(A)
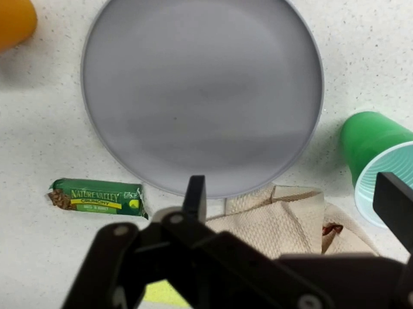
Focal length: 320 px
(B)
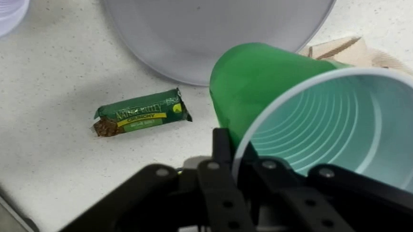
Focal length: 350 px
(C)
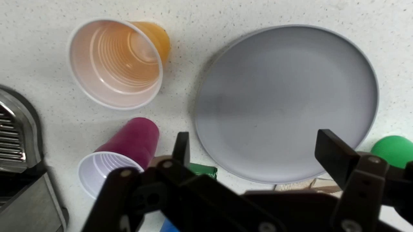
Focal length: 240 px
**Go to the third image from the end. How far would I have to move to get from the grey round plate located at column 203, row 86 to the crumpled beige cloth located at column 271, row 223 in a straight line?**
Approximately 19.5 centimeters

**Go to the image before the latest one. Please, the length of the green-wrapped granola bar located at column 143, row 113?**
Approximately 11.7 centimeters

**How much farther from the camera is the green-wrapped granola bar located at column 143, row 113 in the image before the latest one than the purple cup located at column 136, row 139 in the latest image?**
14.0 centimeters

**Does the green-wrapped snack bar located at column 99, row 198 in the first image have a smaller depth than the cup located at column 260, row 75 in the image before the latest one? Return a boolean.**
False

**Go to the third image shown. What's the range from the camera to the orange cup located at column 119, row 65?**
Approximately 28.3 centimeters

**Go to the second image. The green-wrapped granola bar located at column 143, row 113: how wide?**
Approximately 4.2 centimeters

